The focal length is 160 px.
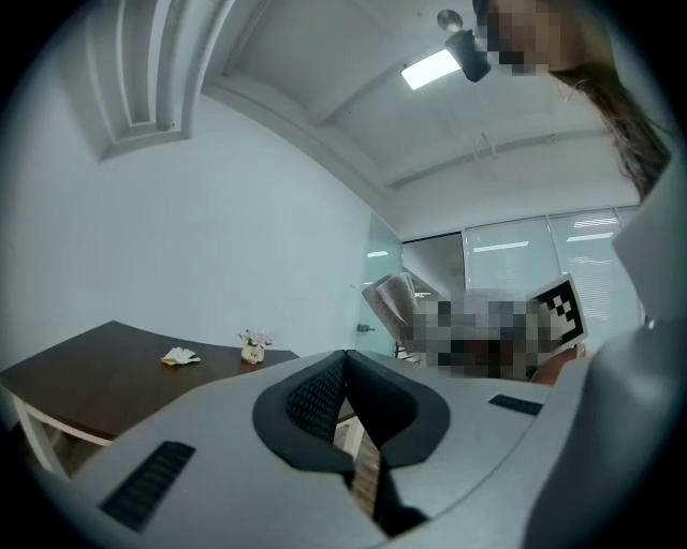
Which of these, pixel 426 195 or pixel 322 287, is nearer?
pixel 322 287

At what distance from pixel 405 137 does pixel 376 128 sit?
18.56 inches

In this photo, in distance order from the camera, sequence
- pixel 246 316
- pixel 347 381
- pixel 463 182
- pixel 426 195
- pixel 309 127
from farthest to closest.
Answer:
pixel 426 195 → pixel 463 182 → pixel 309 127 → pixel 246 316 → pixel 347 381

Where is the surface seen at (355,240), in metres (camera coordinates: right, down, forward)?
(0.118, -0.377, 1.875)

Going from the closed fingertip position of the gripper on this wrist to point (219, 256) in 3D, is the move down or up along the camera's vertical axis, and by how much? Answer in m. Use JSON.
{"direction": "up", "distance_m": 0.159}

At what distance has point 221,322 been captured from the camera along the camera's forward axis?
0.88 meters

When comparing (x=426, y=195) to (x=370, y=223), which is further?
(x=426, y=195)

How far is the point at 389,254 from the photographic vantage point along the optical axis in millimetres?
2329

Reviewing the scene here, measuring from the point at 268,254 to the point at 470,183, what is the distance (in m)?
2.92

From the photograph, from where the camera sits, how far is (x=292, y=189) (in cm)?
133.1

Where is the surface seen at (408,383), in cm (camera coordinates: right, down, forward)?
(3.0, 5.3, 6.6)

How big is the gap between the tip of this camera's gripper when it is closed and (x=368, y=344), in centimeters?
179.5

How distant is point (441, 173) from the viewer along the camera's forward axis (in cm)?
232.9

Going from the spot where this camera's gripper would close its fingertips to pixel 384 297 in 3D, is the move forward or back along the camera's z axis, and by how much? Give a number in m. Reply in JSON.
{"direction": "forward", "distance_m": 0.074}

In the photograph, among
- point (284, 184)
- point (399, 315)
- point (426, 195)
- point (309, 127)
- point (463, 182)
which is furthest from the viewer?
point (426, 195)

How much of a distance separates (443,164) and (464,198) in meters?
0.75

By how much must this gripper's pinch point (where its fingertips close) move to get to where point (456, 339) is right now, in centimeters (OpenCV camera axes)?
(10.3, 1.4, 2.8)

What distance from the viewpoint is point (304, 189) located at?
141.9 centimetres

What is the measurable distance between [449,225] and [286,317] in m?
2.44

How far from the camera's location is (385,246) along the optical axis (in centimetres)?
229.3

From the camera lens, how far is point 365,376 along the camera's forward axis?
0.09 meters

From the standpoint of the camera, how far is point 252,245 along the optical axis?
1072mm

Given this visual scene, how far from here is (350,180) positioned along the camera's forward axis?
2.15m

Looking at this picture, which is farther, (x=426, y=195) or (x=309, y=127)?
(x=426, y=195)

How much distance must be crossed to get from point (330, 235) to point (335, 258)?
244 millimetres

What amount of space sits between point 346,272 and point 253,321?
1.00 m

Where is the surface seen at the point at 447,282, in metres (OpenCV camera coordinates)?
(1.555, 0.151, 2.261)
